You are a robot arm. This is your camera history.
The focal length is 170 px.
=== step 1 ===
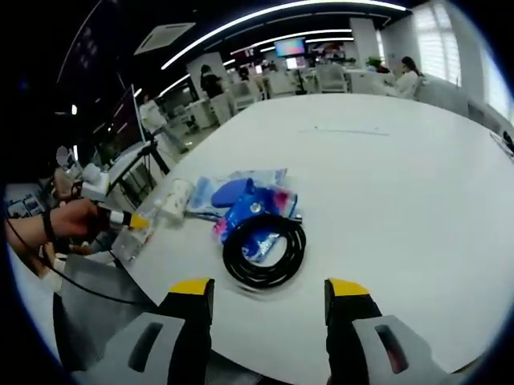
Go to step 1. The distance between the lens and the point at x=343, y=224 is 236 mm.
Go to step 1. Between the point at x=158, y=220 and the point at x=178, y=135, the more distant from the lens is the point at x=178, y=135.
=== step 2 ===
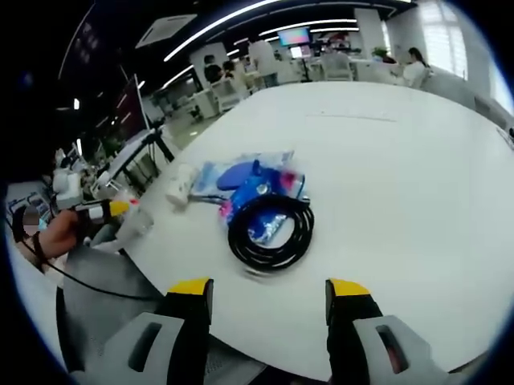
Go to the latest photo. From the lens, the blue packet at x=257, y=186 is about 288 mm away.
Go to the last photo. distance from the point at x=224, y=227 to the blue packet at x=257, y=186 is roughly 89 mm
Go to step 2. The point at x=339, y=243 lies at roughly 198 mm from the camera.
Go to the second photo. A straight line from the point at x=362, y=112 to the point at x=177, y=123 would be 4993 mm long.
